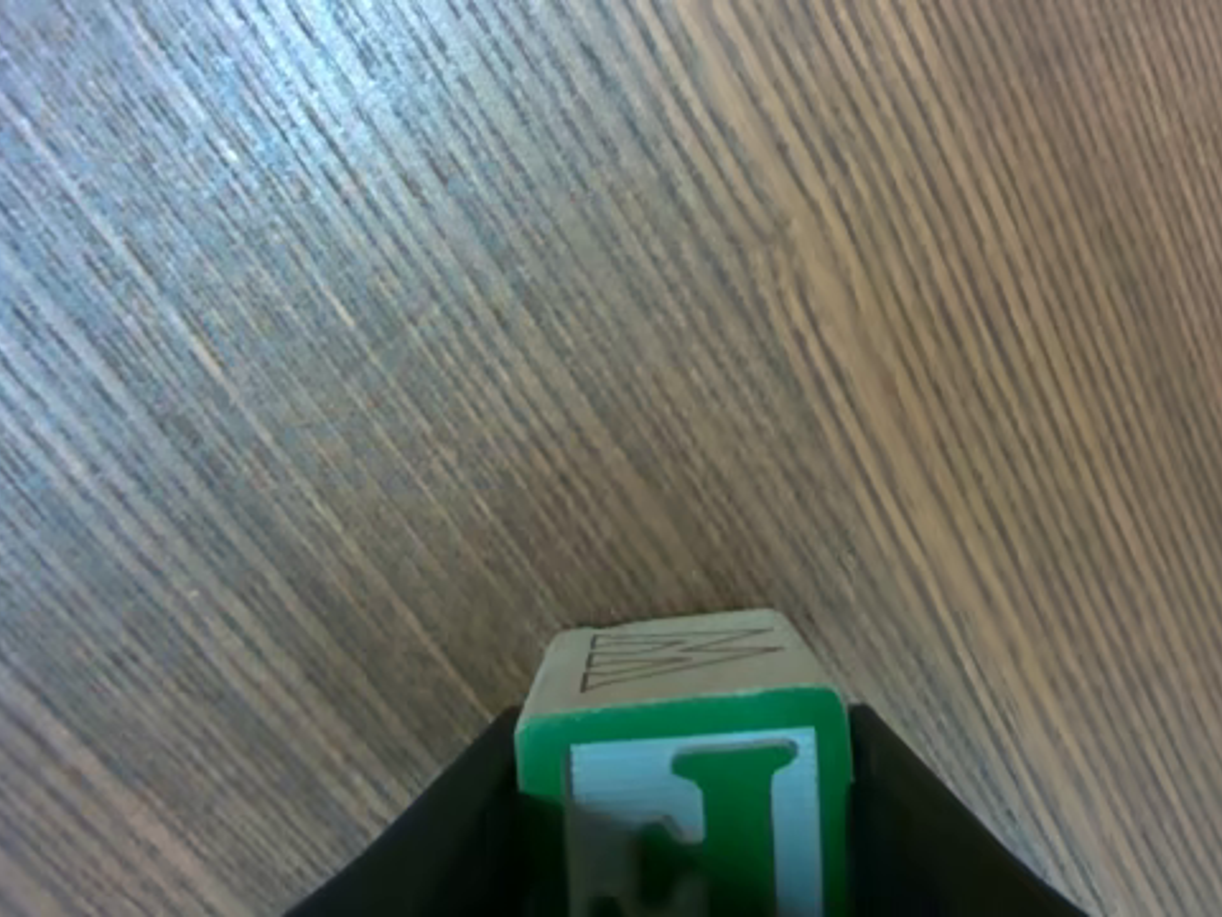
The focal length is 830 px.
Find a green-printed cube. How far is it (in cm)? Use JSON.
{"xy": [683, 737], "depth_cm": 7.0}
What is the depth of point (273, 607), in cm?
9.4
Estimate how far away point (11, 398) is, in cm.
8.5
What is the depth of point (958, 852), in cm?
6.1
